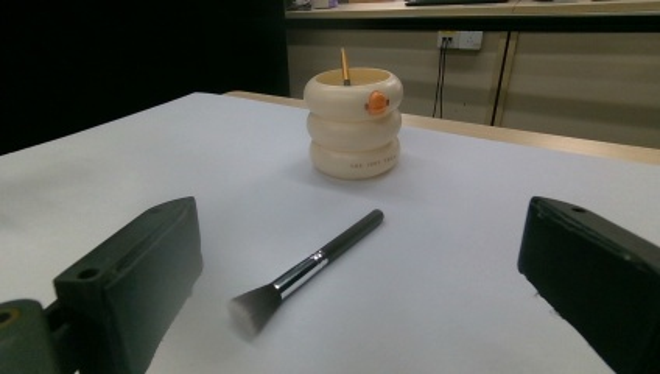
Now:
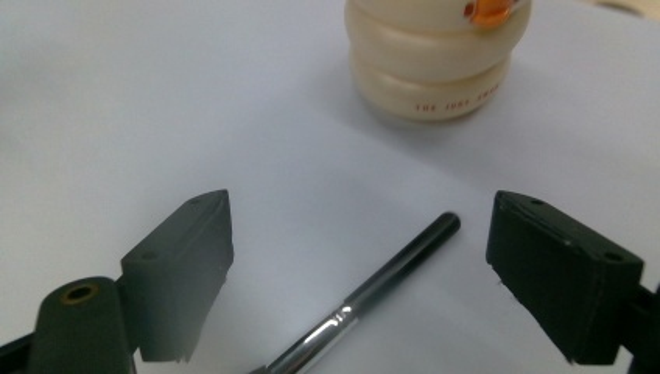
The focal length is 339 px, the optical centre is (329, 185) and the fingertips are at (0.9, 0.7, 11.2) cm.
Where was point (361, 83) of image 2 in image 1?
[317, 161]
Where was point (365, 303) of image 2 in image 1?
[331, 252]
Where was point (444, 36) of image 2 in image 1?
[359, 123]
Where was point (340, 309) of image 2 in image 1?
[315, 253]
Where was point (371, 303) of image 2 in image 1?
[334, 254]
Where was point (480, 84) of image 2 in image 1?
[384, 153]
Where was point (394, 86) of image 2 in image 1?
[337, 158]
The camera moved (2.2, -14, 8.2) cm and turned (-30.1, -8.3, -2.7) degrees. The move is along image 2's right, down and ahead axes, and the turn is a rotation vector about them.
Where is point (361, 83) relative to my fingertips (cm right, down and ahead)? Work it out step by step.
In image 1: (317, 161)
Lens distortion: small
Corrected for the turn = (317, 161) rotated by (30.1, 8.3, 2.7) degrees = (376, -46)
Parallax in y = -46 - 83 = -129 px
Pixels from centre = -46 - 185 = -231 px
Depth = (focal length · move down - pixels from centre · move ahead) / parallax = (339 · (-14) - (-231) · 8.2) / (-129) = (-4746 - (-1894.2)) / (-129) = -2851.8 / (-129) = 22.1 cm
Right of the camera = (x - centre x) · depth / focal length = (361 - 329) · 22.1 / 339 = 2.1 cm
Down from the camera = (y - centre y) · depth / focal length = (83 - 185) · 22.1 / 339 = -6.6 cm
Offset = (right, down, depth) - fingertips = (2.1, -6.6, 22.1) - (0.9, 0.7, 11.2) = (1.2, -7.3, 10.9) cm
If I closed now, would that point be between the fingertips? no
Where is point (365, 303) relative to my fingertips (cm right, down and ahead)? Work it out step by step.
In image 1: (331, 252)
Lens distortion: small
Corrected for the turn = (331, 252) rotated by (30.1, 8.3, 2.7) degrees = (384, 70)
Parallax in y = 70 - 303 = -233 px
Pixels from centre = 70 - 185 = -115 px
Depth = (focal length · move down - pixels from centre · move ahead) / parallax = (339 · (-14) - (-115) · 8.2) / (-233) = (-4746 - (-943)) / (-233) = -3803 / (-233) = 16.3 cm
Right of the camera = (x - centre x) · depth / focal length = (365 - 329) · 16.3 / 339 = 1.7 cm
Down from the camera = (y - centre y) · depth / focal length = (303 - 185) · 16.3 / 339 = 5.7 cm
Offset = (right, down, depth) - fingertips = (1.7, 5.7, 16.3) - (0.9, 0.7, 11.2) = (0.8, 5.0, 5.1) cm
If I closed now, would that point be between the fingertips? no
